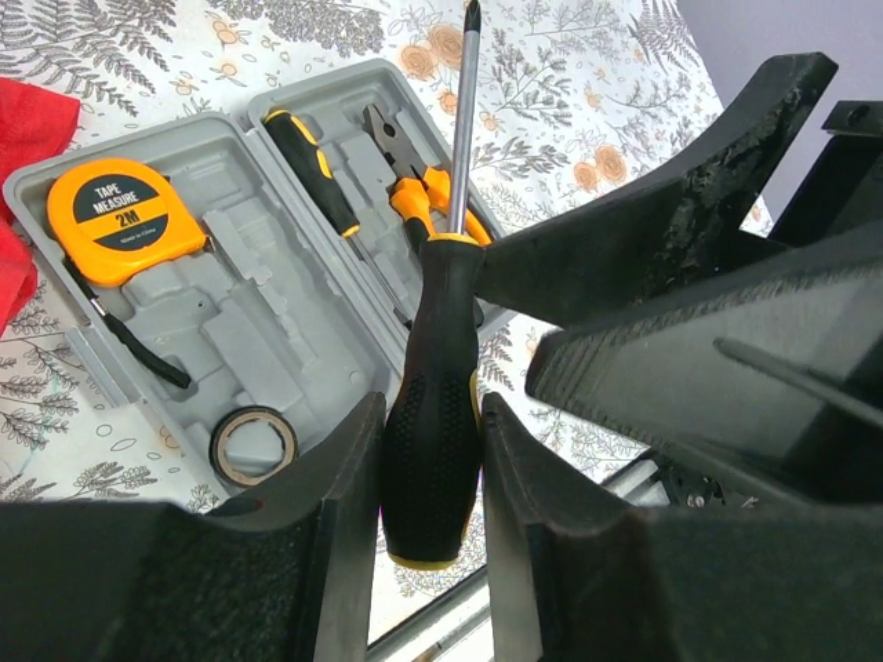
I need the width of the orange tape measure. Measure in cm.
5.7 cm.
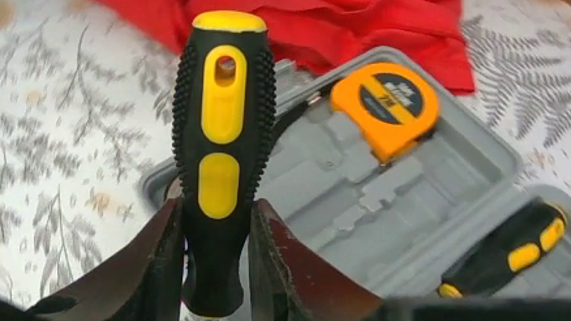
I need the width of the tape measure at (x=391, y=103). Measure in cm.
5.9 cm.
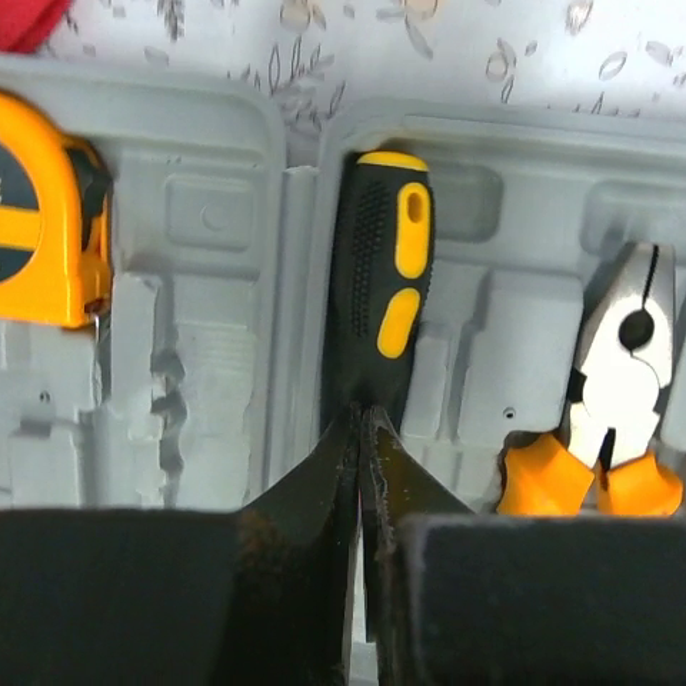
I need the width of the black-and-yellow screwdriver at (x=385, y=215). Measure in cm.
2.2 cm.
